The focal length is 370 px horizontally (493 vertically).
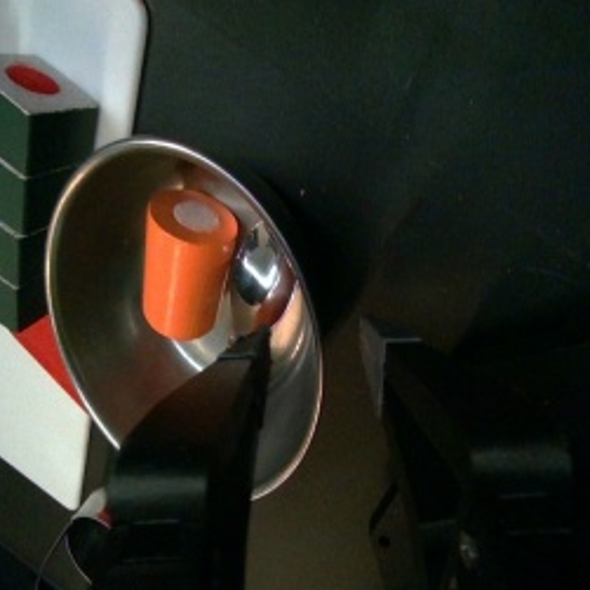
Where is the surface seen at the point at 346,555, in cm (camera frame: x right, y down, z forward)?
(3.0, 11.4, 21.3)

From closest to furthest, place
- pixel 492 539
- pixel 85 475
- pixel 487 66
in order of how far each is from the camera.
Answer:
1. pixel 492 539
2. pixel 487 66
3. pixel 85 475

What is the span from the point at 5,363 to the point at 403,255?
0.260 meters

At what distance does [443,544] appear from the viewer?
0.098m

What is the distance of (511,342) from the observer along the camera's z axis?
0.150 metres

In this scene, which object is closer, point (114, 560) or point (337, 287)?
point (114, 560)

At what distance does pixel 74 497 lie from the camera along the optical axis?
27.4 cm

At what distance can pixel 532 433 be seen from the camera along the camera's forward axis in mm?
72

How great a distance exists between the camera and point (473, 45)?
0.124 metres

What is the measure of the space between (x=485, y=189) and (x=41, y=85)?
0.176 m

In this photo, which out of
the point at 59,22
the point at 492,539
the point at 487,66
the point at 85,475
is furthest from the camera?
the point at 85,475

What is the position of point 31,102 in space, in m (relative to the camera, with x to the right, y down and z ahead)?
(-0.099, -0.054, 0.137)

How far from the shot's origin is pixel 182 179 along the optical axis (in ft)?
0.527

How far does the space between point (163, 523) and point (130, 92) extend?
0.456 feet

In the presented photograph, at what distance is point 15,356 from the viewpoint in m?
0.241

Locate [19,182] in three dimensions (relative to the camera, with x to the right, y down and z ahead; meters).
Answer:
(-0.108, -0.033, 0.144)

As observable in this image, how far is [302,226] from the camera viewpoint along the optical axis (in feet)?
0.523

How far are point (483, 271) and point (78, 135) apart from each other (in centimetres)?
17.4

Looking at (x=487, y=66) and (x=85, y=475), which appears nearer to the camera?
(x=487, y=66)

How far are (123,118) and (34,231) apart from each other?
0.173 feet

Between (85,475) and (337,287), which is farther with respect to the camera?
(85,475)

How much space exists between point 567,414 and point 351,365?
0.089m

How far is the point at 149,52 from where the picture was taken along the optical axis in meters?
0.155
